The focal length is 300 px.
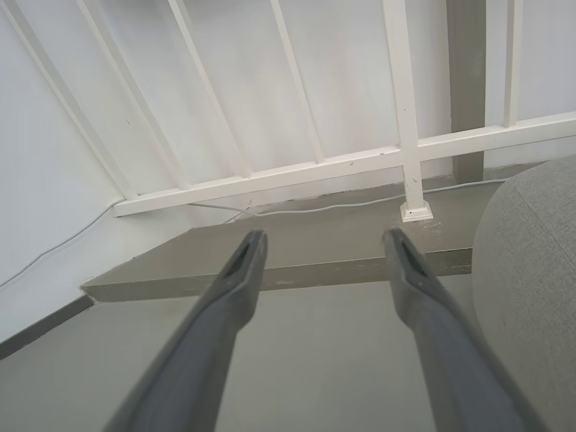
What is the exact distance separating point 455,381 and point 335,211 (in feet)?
2.580

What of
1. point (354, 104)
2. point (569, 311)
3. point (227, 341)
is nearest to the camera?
point (227, 341)

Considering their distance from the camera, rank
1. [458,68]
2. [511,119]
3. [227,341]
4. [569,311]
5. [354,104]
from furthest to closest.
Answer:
[354,104] > [458,68] > [511,119] > [569,311] > [227,341]

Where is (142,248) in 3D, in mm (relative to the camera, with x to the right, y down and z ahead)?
(-474, 108, 998)

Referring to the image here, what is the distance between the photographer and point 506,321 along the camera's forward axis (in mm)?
279

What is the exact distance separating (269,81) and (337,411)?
810mm

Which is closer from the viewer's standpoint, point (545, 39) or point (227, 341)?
point (227, 341)

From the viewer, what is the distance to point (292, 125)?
89.9cm

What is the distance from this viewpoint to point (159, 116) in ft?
3.182

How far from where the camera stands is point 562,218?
23.4 cm

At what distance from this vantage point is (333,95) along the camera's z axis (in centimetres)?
82.6

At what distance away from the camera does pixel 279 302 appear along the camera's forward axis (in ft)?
2.315

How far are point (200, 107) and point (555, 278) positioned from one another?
37.40 inches

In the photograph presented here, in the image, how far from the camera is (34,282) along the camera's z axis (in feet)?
2.874

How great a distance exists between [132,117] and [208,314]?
93.9 cm

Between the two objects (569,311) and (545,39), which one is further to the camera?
(545,39)

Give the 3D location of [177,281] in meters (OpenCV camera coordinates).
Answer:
(-0.297, 0.178, 0.822)

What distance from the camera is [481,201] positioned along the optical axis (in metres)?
0.659

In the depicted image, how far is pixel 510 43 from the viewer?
478 mm

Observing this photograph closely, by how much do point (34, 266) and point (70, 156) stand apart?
1.094 feet

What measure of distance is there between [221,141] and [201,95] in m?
0.149

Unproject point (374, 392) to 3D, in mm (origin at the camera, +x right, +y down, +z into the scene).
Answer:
(141, 289, 463)

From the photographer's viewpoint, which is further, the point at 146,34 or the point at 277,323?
the point at 146,34
